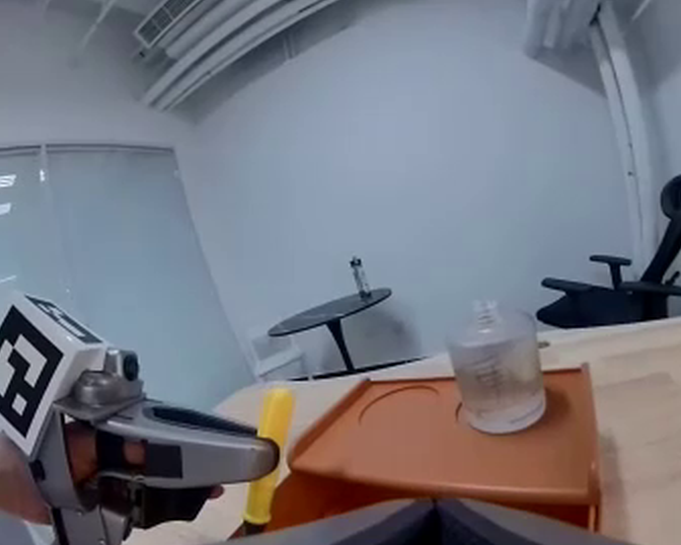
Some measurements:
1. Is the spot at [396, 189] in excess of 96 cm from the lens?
Yes.
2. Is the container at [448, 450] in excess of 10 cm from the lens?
Yes.
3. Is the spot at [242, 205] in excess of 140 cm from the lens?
Yes.
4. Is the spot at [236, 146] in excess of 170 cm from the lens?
Yes.
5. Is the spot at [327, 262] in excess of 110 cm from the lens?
Yes.
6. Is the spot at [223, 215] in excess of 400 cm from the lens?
No.
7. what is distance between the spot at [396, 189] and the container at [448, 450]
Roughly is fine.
203 cm.
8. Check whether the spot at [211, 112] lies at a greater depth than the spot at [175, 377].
Yes.
